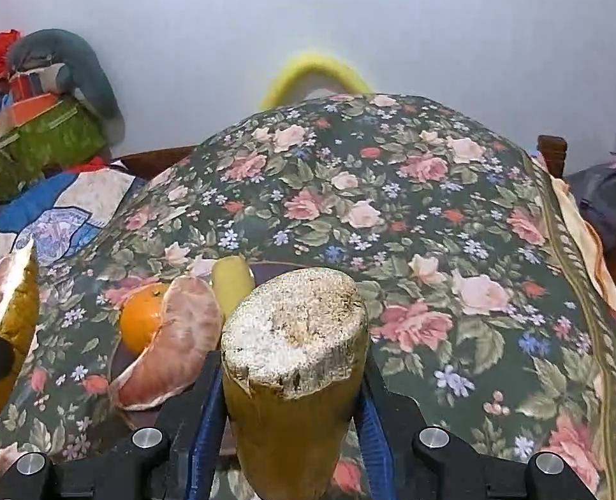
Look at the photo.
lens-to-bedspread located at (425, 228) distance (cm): 38.8
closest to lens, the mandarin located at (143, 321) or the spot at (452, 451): spot at (452, 451)
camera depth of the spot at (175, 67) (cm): 139.7
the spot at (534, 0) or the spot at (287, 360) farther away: spot at (534, 0)
